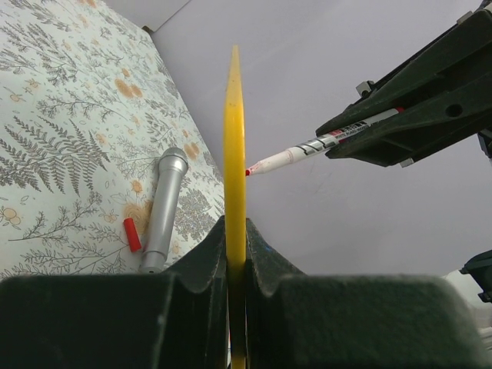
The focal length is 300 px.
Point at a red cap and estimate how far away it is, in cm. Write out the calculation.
Pixel: (134, 242)
Edges: (128, 219), (136, 251)
Apparent span = sqrt((136 - 128)**2 + (251 - 219)**2) = 33 px
Actual span ~ 4.1 cm
Distance = focal length * actual span / apparent span = 300 * 4.1 / 33 = 37.3 cm
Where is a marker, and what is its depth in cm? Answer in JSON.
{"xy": [325, 142], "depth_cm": 19.0}
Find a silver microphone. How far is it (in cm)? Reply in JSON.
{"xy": [173, 161], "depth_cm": 48.2}
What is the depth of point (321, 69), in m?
0.71
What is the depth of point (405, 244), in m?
0.68
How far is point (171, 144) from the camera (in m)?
0.59
